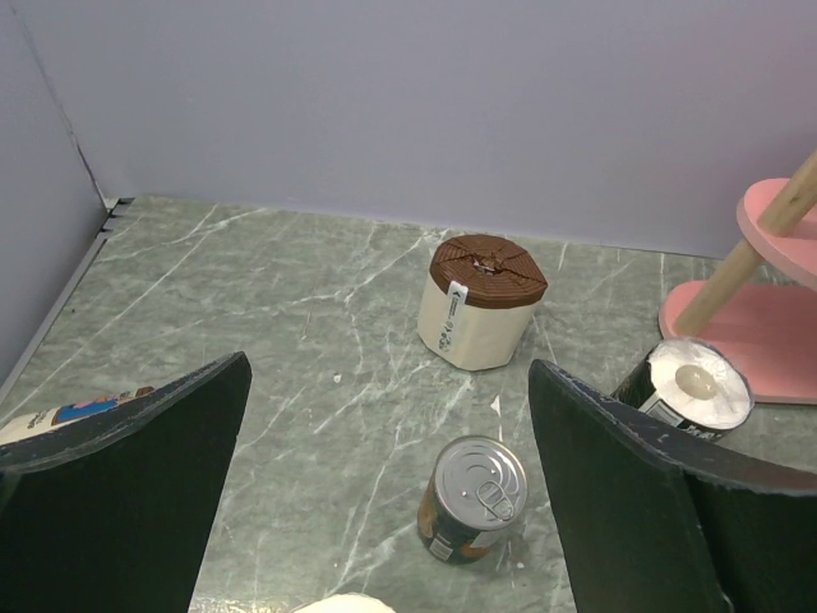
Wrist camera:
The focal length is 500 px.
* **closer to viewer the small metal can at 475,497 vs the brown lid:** the small metal can
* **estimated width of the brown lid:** 11.9 centimetres
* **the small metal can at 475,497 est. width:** 6.9 centimetres
